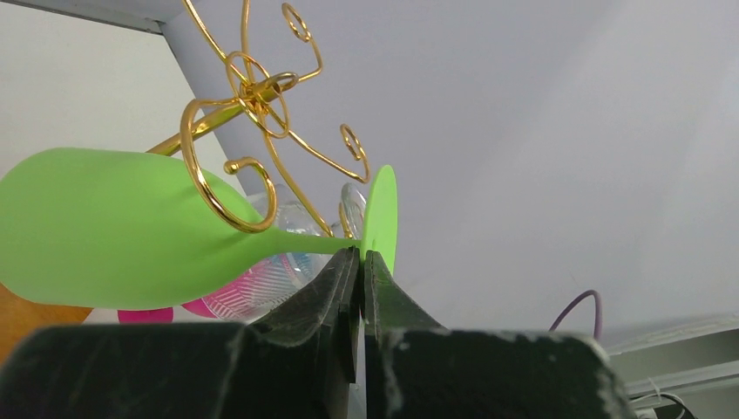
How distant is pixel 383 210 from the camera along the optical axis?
0.557ft

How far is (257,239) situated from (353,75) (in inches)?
24.16

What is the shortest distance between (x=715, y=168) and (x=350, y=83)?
2.308ft

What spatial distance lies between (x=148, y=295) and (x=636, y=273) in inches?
35.86

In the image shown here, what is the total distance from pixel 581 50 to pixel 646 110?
0.166 m

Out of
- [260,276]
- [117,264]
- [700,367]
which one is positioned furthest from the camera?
[700,367]

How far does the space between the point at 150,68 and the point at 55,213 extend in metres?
0.613

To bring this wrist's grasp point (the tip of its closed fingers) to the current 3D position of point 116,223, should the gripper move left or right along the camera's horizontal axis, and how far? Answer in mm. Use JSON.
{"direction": "left", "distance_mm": 86}

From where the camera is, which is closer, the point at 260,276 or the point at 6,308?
the point at 260,276

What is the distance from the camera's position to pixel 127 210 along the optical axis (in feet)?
0.438

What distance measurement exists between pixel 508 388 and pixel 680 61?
2.815ft

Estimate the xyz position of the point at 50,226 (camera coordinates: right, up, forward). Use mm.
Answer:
(-112, -4, 129)

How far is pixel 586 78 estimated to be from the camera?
67.3 centimetres

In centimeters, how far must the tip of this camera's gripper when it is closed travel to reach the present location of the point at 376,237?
1.2

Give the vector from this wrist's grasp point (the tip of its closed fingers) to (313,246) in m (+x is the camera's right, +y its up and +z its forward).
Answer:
(-0.020, 0.003, 0.002)

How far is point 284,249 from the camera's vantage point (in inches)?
5.95

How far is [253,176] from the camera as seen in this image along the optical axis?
77.1cm

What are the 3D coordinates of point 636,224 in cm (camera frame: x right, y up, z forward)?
(52.7, -2.2, 75.3)

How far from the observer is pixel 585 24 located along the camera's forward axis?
2.113ft

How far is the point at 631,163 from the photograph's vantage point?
0.715 m

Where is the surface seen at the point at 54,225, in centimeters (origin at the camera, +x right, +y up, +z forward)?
(-11.1, -0.4, 12.9)

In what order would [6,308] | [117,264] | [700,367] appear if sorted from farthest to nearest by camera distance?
[700,367] → [6,308] → [117,264]

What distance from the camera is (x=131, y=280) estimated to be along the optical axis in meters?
0.134

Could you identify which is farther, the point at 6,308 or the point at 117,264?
the point at 6,308

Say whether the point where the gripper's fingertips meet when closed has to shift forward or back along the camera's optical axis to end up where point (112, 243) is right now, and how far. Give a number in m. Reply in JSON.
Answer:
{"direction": "back", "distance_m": 0.019}

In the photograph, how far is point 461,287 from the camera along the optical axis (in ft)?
2.709
